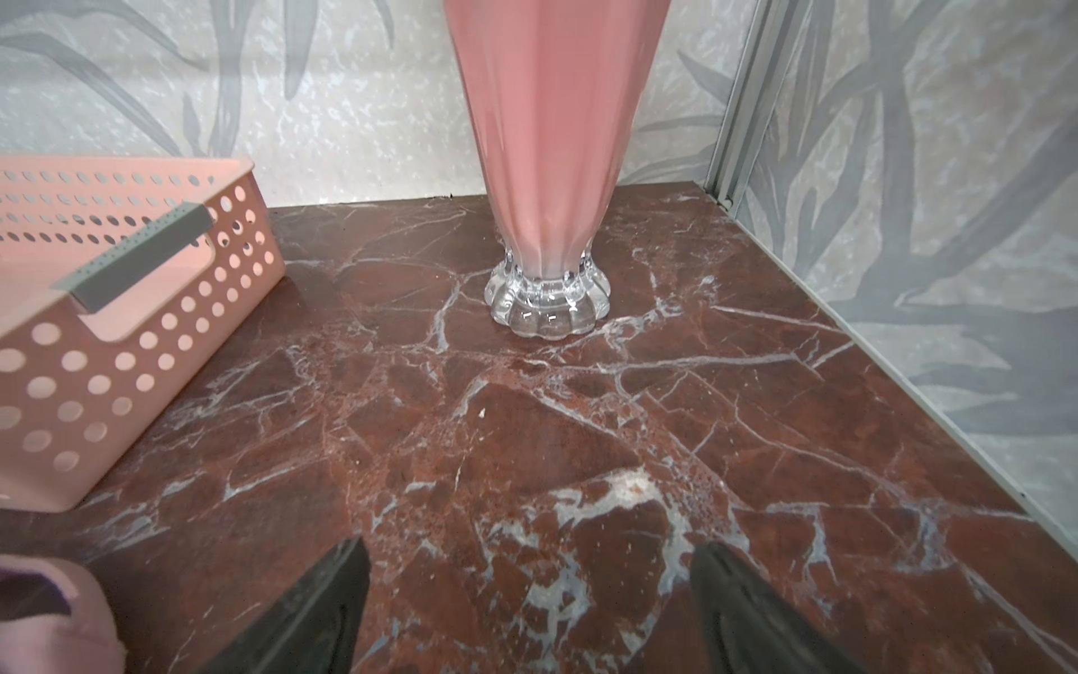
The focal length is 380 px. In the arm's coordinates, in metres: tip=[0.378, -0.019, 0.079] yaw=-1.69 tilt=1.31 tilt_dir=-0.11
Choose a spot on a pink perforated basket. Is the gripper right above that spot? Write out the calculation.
Pink perforated basket: at (91, 370)
Spot straight below the gripper: (534, 638)
Error right in the picture ~ -0.204 m
Error up in the picture ~ 0.084 m
Picture right, in the arm's axes = (cos(yaw), sin(yaw)) = (cos(-1.69), sin(-1.69)) = (-0.119, -0.993)
Picture up, in the arm's axes = (-sin(yaw), cos(yaw)) = (0.993, -0.119)
Move = error right * picture right + error up * picture up = -0.204 * (-0.119, -0.993) + 0.084 * (0.993, -0.119) = (0.108, 0.193) m
New position = tip + move = (0.378, -0.019) + (0.108, 0.193) = (0.486, 0.174) m
Length of the move = sqrt(0.108**2 + 0.193**2) = 0.221 m
Lined up (within 0.02 m)? 0.221 >= 0.02, so no
